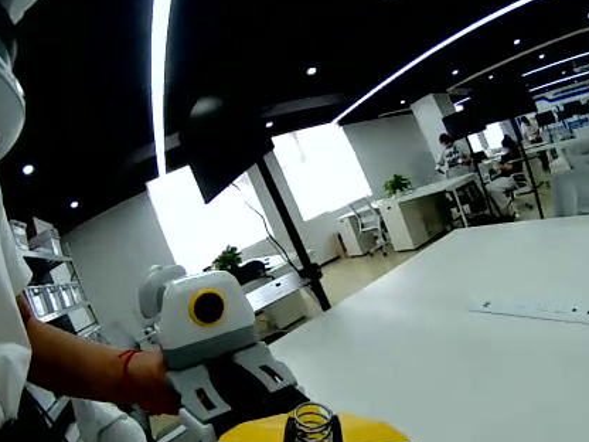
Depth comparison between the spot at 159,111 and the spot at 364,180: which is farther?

The spot at 364,180

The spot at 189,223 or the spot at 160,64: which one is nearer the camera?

The spot at 160,64

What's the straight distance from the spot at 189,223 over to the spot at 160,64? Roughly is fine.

2.9 m

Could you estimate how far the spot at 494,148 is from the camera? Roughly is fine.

5.1 m

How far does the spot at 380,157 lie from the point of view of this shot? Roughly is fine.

6.0 m

